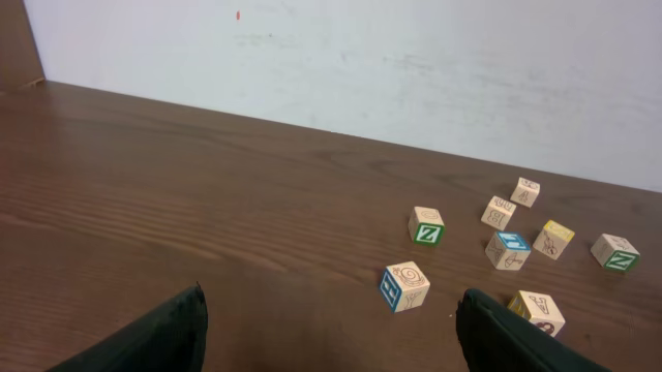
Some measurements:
Prompt: What would it take, sideways and vertically, for the arm to point at the animal block seen at column 534, row 306?
Response: 17.5 cm to the right / 14.9 cm down

Prompt: State whether the ball block seen at column 507, row 249 appears left or right of the gripper.
Response: Right

Prompt: How far must the jaws travel forward to reach the level of the ball block seen at column 507, row 249?
Response: Around 21.5 cm

Prompt: Please estimate how far the animal block seen at column 534, row 306 lies ahead of the gripper tips along its pointing axis.
Response: Around 14.4 cm

